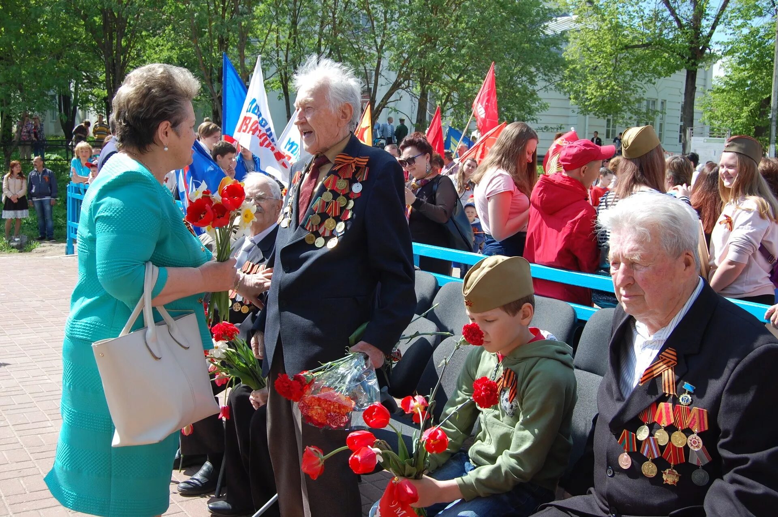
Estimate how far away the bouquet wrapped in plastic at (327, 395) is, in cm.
251.6
